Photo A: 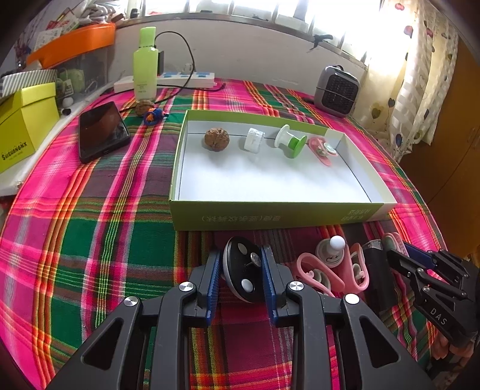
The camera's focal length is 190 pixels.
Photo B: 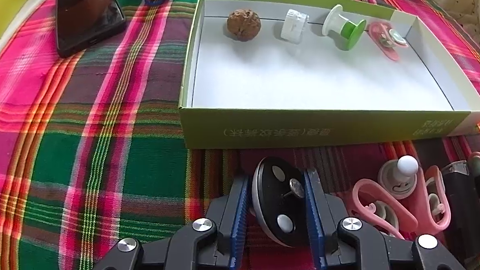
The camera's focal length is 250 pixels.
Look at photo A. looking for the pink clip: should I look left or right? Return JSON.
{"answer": "right"}
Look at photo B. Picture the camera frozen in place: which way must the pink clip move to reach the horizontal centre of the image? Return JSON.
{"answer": "left"}
